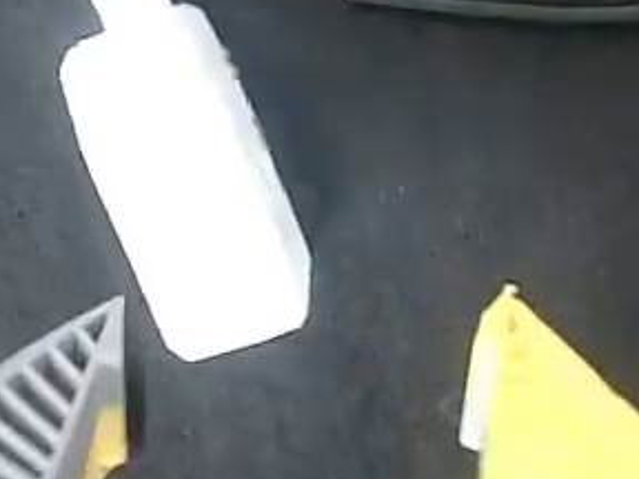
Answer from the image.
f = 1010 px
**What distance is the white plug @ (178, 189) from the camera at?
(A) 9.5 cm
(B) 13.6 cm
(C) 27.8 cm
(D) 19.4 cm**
B

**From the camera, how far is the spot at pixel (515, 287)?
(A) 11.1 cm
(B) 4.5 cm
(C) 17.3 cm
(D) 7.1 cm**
C

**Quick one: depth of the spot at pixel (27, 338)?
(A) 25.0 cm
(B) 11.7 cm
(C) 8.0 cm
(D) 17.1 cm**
D

